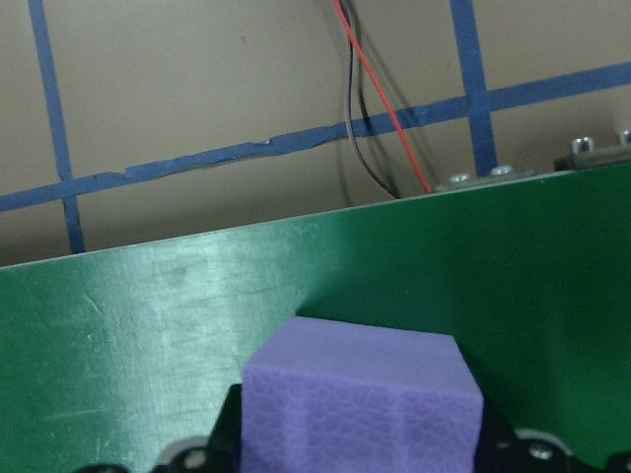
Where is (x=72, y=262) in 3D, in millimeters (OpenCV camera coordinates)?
(-103, 11, 191)

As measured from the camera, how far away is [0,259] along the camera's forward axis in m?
0.290

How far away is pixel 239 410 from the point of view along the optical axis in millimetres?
134

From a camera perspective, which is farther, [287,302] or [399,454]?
[287,302]

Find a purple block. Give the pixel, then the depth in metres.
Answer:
[361, 414], 0.119 metres

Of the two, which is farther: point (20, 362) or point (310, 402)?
point (20, 362)

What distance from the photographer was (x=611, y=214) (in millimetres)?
145

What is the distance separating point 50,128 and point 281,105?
0.146 m

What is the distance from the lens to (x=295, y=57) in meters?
0.239

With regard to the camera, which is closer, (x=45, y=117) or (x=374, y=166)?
(x=374, y=166)

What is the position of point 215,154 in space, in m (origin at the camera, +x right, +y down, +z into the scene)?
(-0.058, -0.045, 0.252)

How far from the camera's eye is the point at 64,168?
0.901 feet

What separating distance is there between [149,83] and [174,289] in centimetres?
13.8

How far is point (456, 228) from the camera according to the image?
15.5 centimetres

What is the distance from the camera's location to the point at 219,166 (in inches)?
9.94

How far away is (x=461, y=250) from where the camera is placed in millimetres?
156

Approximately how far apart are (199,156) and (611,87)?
207 mm

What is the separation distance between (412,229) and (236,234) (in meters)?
0.066
